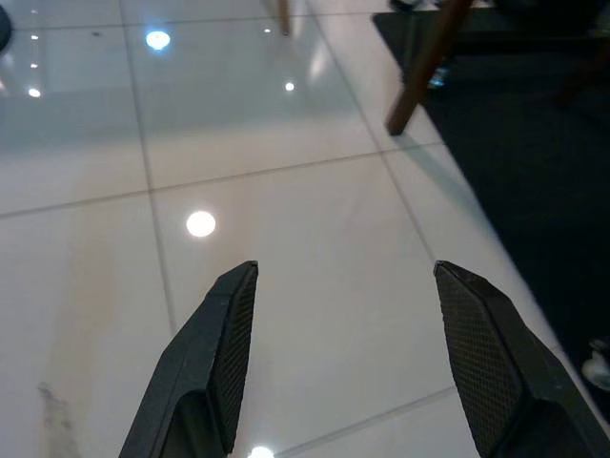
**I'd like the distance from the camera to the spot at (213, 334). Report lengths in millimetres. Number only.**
78

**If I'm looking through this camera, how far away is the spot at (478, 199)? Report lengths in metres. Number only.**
0.939

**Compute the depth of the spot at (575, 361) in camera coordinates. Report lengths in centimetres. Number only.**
76.8

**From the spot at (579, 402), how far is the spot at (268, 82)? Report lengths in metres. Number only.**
1.053

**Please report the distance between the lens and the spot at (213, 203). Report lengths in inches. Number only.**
32.7

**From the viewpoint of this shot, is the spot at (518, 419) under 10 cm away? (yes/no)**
Yes.

